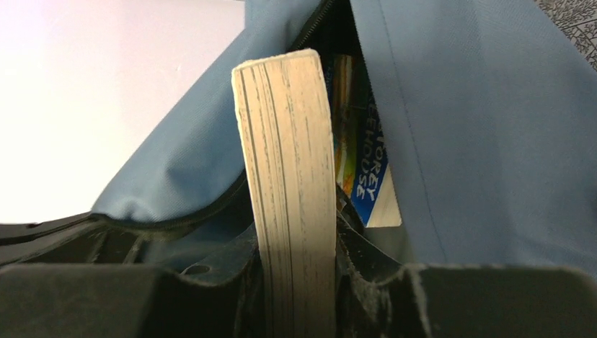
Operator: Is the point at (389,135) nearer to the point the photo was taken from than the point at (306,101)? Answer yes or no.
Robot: No
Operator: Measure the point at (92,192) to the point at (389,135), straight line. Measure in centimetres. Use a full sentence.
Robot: Measured point to point, the point at (92,192) and the point at (389,135) are 65.9cm apart.
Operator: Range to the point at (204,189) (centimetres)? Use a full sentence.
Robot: The point at (204,189) appears at a camera distance of 19.4cm.
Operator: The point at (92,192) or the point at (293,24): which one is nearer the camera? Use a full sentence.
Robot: Between the point at (92,192) and the point at (293,24), the one that comes first in depth is the point at (293,24).
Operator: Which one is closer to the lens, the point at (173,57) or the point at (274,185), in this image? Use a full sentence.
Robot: For the point at (173,57) versus the point at (274,185), closer to the camera is the point at (274,185).
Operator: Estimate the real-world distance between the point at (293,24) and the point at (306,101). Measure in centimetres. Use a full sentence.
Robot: The Euclidean distance from the point at (293,24) to the point at (306,101) measures 12.9cm.
